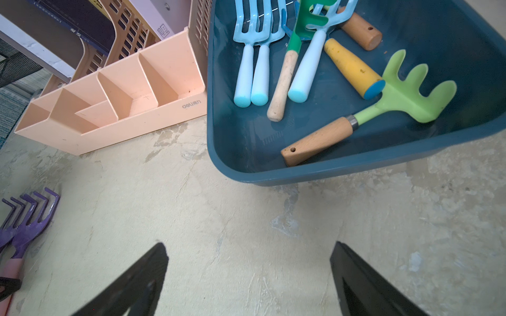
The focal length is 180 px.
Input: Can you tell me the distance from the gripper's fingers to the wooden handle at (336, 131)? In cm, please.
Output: 15.9 centimetres
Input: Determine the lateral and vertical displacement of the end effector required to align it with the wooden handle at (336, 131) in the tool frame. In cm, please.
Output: 9.4 centimetres to the right / 2.4 centimetres up
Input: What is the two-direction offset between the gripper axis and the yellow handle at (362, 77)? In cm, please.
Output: 12.9 centimetres to the right / 7.3 centimetres up
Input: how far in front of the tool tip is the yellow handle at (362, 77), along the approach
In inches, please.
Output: 6.4 inches
